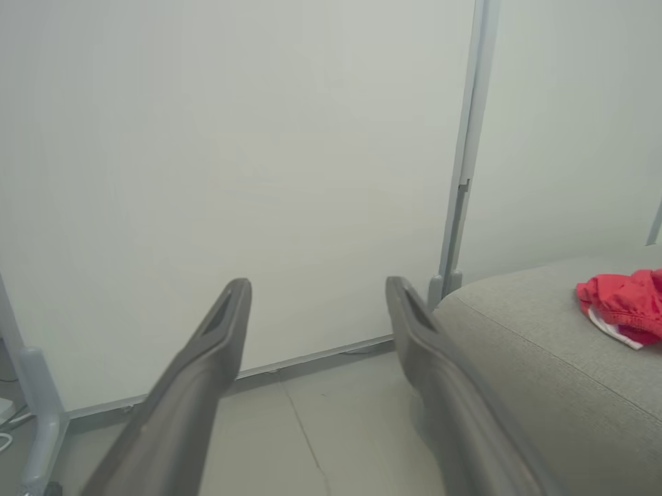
(1) i need the depth for pixel (378, 438)
I need it in cm. Just the number.
Solution: 70.8
(2) Quick one: depth of pixel (494, 56) in cm? Just the number.
Solution: 80.8
(3) For this image, determine the depth of pixel (411, 43). I need it in cm. Just the number.
Solution: 71.3
(4) What is the distance between the camera and pixel (318, 197) in cm? Just the number.
Solution: 73.1
(5) Does pixel (658, 89) appear closer to the camera than pixel (425, 77) in this picture?
Solution: nope
(6) How far apart, point to point, are pixel (232, 430) and pixel (494, 56) in cm? Just the number.
Solution: 105.6
